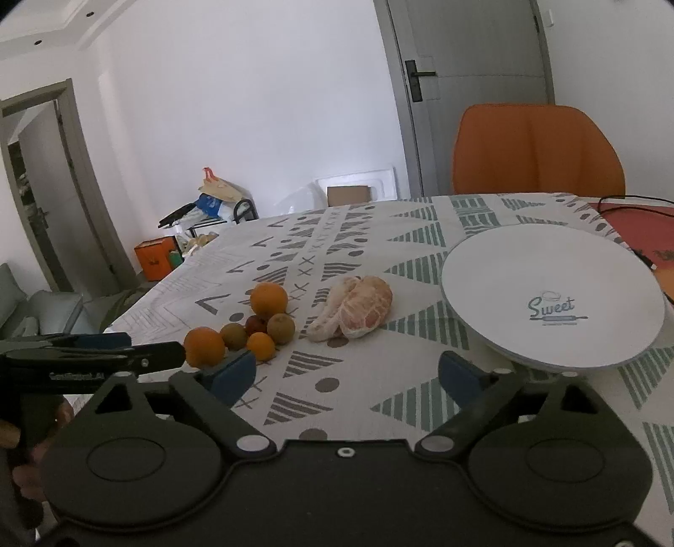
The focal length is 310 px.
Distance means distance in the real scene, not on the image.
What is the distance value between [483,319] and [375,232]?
240mm

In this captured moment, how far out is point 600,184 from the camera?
56.2 centimetres

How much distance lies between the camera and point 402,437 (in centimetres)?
17.7

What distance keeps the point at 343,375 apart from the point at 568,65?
164.6 cm

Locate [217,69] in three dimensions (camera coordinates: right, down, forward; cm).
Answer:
(-80.7, -129.7, 150.7)

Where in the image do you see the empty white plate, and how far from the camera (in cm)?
(552, 295), 24.6 cm

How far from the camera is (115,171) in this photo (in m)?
2.00

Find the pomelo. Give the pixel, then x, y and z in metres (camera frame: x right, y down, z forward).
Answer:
(358, 307), at (0.009, 0.024, 0.266)

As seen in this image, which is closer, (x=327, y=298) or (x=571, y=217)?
(x=327, y=298)

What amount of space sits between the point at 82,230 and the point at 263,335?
286.2 centimetres

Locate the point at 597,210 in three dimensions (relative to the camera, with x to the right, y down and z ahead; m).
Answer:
(0.414, -0.114, 0.390)

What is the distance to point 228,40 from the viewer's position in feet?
4.57

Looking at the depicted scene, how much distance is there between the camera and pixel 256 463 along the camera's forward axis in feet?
0.17

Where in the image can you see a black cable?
(632, 206)

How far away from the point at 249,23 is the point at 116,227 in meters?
1.91

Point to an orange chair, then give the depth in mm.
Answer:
(535, 147), 650 mm

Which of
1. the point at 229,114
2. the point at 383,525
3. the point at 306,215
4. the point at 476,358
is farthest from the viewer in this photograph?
the point at 229,114

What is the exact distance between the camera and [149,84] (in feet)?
5.25

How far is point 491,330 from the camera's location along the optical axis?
0.23 m

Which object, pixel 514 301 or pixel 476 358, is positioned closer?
pixel 476 358

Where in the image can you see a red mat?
(640, 232)

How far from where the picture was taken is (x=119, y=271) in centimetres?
229.7
